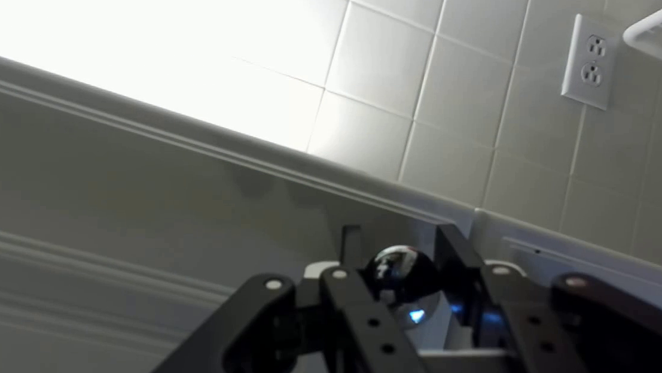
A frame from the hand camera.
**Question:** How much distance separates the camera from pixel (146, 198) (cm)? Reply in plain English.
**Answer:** I'd estimate 15.7 centimeters.

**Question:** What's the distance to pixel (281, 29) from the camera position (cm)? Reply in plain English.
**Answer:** The depth is 48.5 centimeters.

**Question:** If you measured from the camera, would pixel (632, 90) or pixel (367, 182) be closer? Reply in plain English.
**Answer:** Pretty sure it's pixel (367, 182).

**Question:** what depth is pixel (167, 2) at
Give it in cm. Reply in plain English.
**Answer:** That's 46.1 centimeters.

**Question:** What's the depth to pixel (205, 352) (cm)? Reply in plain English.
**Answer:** It's roughly 9.3 centimeters from the lens.

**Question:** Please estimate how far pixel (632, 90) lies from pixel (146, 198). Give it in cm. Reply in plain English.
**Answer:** roughly 64.0 centimeters

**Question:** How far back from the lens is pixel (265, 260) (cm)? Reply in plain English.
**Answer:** I'd say 16.6 centimeters.

